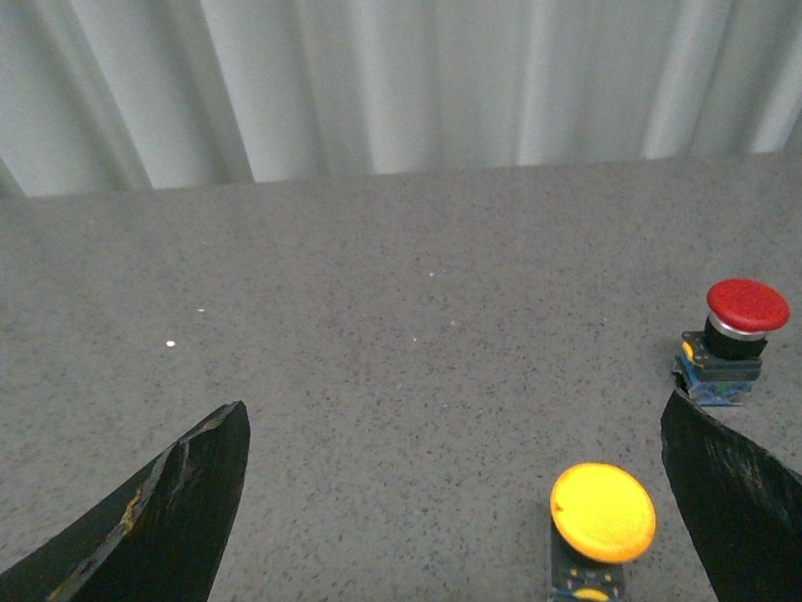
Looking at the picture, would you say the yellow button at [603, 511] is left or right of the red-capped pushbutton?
Left

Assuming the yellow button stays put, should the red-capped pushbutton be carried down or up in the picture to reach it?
Down

